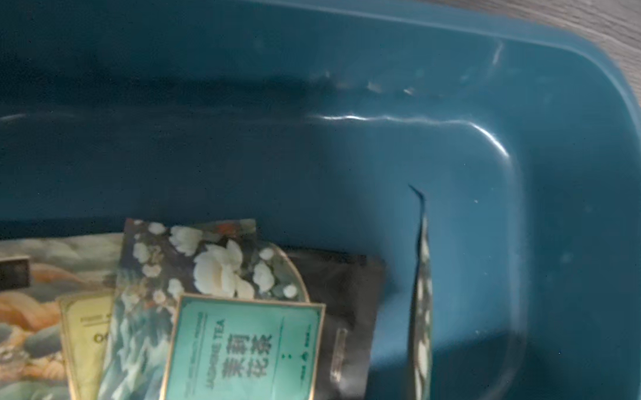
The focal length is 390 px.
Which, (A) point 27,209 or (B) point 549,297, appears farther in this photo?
(B) point 549,297

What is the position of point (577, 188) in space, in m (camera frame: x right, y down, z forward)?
(0.113, -0.005, 0.157)

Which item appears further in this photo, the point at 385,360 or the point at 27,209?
the point at 385,360

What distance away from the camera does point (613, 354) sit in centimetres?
14.3

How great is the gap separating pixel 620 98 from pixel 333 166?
4.22 inches

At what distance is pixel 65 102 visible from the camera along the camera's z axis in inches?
5.40

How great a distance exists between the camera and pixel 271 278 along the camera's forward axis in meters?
0.142

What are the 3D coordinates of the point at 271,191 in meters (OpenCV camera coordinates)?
(-0.017, -0.002, 0.154)

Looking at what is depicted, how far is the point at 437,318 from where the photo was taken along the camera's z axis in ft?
0.569

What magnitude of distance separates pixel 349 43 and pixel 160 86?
61 millimetres

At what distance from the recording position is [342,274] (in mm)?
149

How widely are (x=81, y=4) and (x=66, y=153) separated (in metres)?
0.054

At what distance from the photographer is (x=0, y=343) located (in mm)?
129

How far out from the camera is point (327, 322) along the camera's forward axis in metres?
0.146

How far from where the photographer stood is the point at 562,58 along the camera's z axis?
0.395 feet

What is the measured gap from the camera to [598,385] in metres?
0.146

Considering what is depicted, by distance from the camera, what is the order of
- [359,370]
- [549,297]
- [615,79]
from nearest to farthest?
[615,79] → [359,370] → [549,297]

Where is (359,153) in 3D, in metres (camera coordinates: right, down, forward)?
(0.017, -0.017, 0.163)

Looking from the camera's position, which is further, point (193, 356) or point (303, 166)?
point (303, 166)

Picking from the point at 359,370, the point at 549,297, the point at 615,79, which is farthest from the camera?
the point at 549,297

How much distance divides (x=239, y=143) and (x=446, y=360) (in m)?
0.127

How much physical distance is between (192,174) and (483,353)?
0.488ft

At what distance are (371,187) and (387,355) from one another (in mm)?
70
